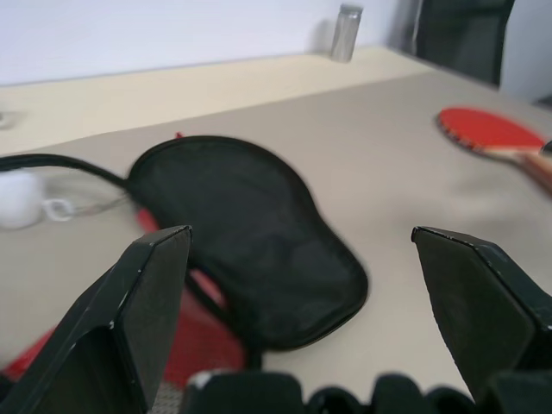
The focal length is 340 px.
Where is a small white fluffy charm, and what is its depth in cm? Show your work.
Location: (23, 203)
Endpoints: (29, 171), (37, 221)
Size in the image = sqrt((37 - 29)^2 + (221 - 171)^2) = 51 px
Real size ≈ 4.2 cm
Depth = focal length * real size / size in the image = 340 * 4.2 / 51 = 28.0 cm
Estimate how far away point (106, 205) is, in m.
0.308
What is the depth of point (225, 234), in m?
0.293
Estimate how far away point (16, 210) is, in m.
0.263
